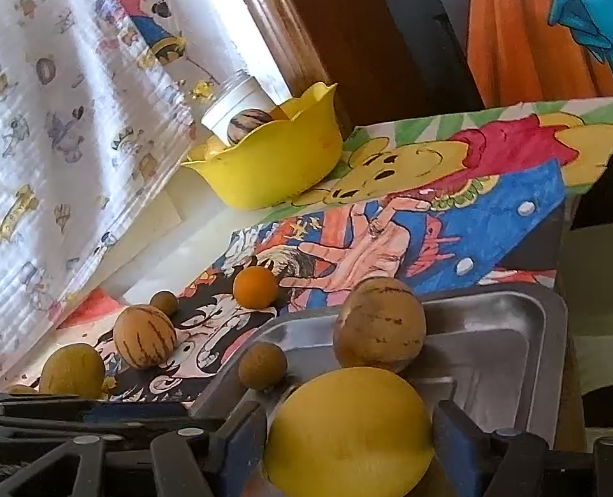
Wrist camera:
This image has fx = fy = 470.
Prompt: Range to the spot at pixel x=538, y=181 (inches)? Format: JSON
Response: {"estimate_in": 10.3}

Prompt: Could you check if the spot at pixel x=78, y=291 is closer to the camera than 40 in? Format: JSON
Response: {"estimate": true}

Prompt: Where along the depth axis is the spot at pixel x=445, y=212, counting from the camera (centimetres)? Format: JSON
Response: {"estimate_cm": 30.9}

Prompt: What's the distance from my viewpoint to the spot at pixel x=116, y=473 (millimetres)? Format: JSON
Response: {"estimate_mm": 83}

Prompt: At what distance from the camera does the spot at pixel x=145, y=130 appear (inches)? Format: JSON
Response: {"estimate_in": 22.8}

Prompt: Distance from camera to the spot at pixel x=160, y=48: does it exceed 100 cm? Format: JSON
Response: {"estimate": false}

